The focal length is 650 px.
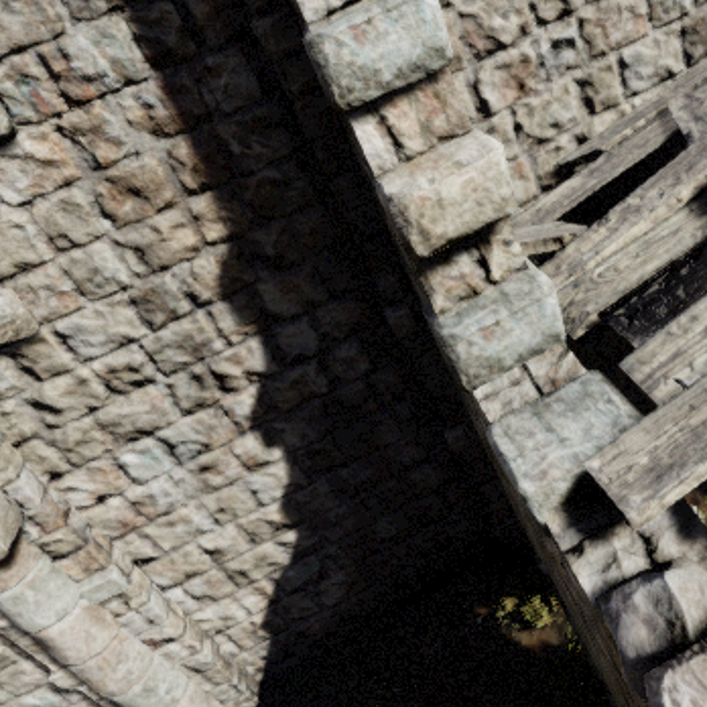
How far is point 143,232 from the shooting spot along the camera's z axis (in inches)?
233

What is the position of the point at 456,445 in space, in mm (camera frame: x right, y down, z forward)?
(1184, 1026, 7134)

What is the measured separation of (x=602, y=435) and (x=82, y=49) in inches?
185

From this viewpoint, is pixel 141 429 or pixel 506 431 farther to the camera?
pixel 141 429

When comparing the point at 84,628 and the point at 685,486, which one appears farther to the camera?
the point at 84,628

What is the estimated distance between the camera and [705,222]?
4.23m

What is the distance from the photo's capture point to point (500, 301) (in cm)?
427

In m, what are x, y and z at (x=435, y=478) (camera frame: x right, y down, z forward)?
(1.04, 1.49, 7.74)

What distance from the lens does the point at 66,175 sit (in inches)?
222

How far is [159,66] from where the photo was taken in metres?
5.34

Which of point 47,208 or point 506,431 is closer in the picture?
point 506,431

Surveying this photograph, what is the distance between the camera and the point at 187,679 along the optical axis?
8.09 meters

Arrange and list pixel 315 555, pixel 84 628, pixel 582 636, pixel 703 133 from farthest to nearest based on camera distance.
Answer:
pixel 315 555
pixel 84 628
pixel 582 636
pixel 703 133

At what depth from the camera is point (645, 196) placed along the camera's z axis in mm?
4784

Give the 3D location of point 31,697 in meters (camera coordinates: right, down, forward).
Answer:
(-3.59, 3.96, 8.24)

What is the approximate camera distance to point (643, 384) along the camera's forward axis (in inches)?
143

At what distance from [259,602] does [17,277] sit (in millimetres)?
4565

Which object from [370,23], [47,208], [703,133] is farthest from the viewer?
[47,208]

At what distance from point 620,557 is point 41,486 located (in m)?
5.57

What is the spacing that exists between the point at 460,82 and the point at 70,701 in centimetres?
822

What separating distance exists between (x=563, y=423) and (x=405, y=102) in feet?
7.61

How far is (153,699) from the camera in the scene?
7740 mm

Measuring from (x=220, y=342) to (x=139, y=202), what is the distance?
1.46 m
